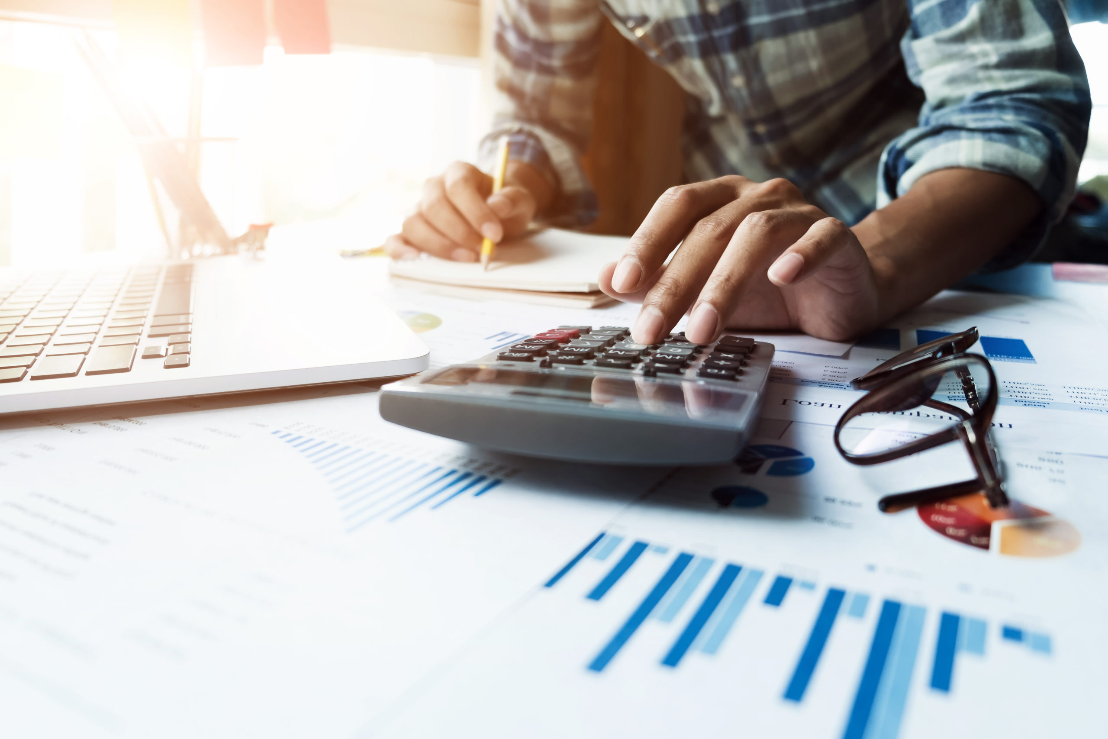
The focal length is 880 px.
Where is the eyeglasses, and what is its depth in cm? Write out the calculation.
Location: (930, 427)
Edge pixels: (834, 431), (994, 404)
Apparent span = sqrt((994 - 834)**2 + (431 - 404)**2) = 162 px
Physical span ~ 5.8 cm
Depth = focal length * physical span / apparent span = 880 * 5.8 / 162 = 31.5 cm
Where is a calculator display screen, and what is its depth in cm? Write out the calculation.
Location: (600, 391)
Edge pixels: (423, 380), (742, 404)
Apparent span = sqrt((742 - 423)**2 + (404 - 380)**2) = 320 px
Physical span ~ 11.0 cm
Depth = focal length * physical span / apparent span = 880 * 11.0 / 320 = 30.2 cm
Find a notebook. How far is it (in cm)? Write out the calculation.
Location: (526, 266)
Edge pixels: (389, 272), (622, 253)
Apparent span = sqrt((622 - 389)**2 + (272 - 253)**2) = 234 px
Physical span ~ 16.7 cm
Depth = focal length * physical span / apparent span = 880 * 16.7 / 234 = 62.8 cm
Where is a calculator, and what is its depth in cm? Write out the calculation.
Location: (596, 395)
Edge pixels: (380, 402), (762, 395)
Apparent span = sqrt((762 - 380)**2 + (402 - 395)**2) = 382 px
Physical span ~ 13.0 cm
Depth = focal length * physical span / apparent span = 880 * 13.0 / 382 = 29.9 cm
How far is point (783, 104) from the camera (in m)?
0.874
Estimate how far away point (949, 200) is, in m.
0.569
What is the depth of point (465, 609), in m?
0.229
